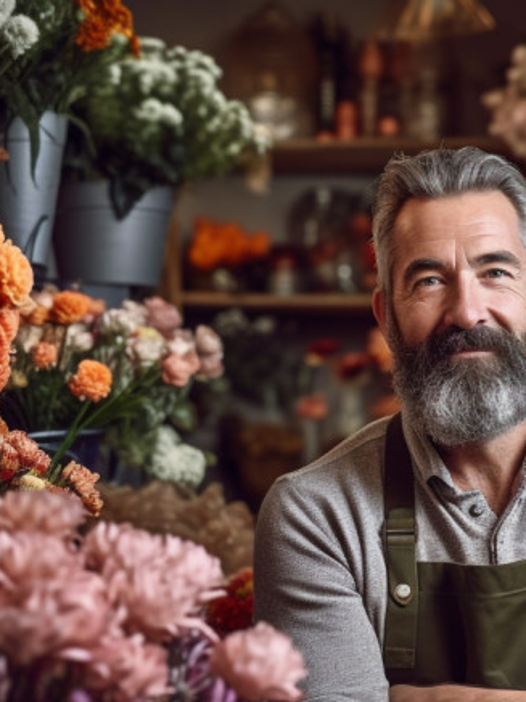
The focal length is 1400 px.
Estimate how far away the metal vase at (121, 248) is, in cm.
258.2
